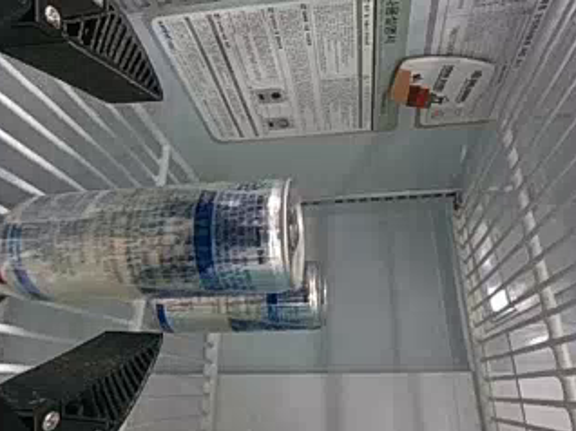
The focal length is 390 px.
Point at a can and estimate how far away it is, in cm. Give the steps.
Location: (131, 243)
Edges: (147, 188), (151, 295)
Span in pixels = √((151 - 147)² + (295 - 188)²) = 107 px
True span ≈ 4.7 cm
Depth = focal length · true span / span in pixels = 390 · 4.7 / 107 = 17.1 cm
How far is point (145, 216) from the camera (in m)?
0.167
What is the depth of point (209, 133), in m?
0.348
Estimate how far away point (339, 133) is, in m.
0.349
